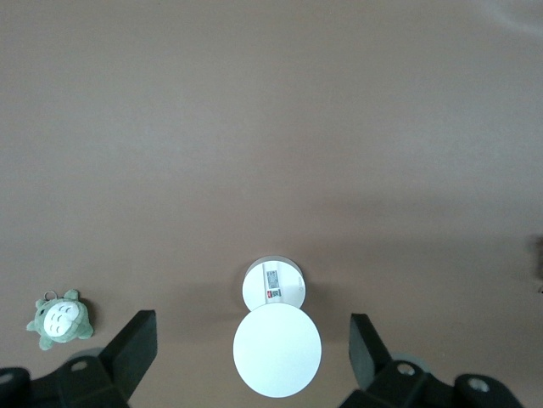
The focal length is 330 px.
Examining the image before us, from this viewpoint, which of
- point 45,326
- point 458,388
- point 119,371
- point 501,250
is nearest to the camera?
point 458,388

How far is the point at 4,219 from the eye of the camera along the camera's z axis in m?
0.62

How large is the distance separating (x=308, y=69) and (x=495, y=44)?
0.34m

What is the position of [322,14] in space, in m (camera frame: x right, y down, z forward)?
(0.087, -0.343, 0.582)

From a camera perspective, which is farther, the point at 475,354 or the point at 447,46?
the point at 475,354

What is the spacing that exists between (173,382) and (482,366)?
0.64 metres

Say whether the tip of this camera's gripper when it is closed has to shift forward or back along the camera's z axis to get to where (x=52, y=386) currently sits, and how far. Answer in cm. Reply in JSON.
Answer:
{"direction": "back", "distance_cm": 6.4}

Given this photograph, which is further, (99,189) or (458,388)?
(99,189)

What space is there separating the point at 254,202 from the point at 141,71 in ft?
1.03

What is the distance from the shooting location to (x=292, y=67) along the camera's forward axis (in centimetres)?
59.3

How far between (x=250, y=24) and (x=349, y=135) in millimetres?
267

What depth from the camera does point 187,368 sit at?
2.190 feet

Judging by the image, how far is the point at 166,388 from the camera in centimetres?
67.3

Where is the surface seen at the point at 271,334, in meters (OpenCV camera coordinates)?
(-0.003, 0.171, 0.443)

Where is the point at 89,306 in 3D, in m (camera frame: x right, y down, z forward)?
(-0.367, 0.196, 0.648)

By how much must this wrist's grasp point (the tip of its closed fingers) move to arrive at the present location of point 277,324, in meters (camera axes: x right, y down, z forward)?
(0.014, 0.096, 0.283)

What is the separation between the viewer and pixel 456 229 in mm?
635

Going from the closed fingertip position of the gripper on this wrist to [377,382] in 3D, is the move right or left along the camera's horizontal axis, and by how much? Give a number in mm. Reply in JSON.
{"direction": "right", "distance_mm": 42}

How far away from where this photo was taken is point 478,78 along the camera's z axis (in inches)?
23.56

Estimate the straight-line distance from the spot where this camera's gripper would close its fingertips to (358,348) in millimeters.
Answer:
53

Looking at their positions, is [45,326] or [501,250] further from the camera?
[501,250]

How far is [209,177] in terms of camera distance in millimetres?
618

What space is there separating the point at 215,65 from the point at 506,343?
792 millimetres

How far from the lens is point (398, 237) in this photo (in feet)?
2.09

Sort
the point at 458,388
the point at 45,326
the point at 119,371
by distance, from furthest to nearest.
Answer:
1. the point at 45,326
2. the point at 119,371
3. the point at 458,388

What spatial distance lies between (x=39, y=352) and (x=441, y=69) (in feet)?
3.13

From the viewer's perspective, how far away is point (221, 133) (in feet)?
1.99
